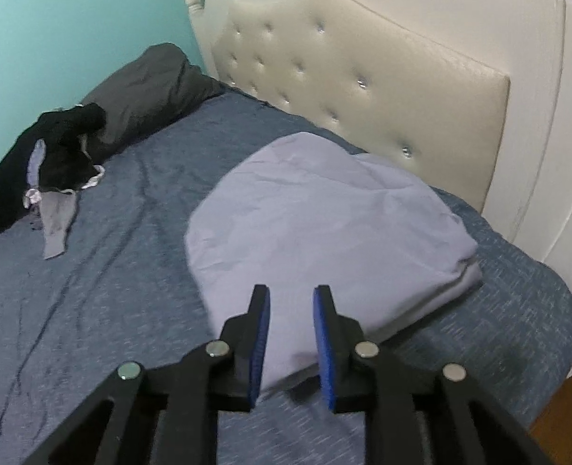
(1) between the folded lavender garment at pixel (320, 218) and the cream tufted headboard at pixel (362, 77) which is further from camera
Solution: the cream tufted headboard
(2) Could you estimate how far the dark grey pillow at pixel (151, 86) is from the camera?
Solution: 31.2 in
(3) Point (458, 142) — depth?
Solution: 13.6 in
(4) Is it point (191, 221) or point (73, 149) that's farther from the camera?
Solution: point (73, 149)
(5) Say the depth of point (506, 212).
Solution: 12.9 in
(6) If you measured from the camera, how much farther would point (144, 54) be than point (78, 360)?
Solution: 16.9 in
(7) What distance is point (291, 337) from the camera at?
Solution: 8.4 in
(8) Please estimate how far the cream tufted headboard at pixel (362, 77) lies from the dark grey pillow at pixel (151, 86).
Solution: 28.2 in
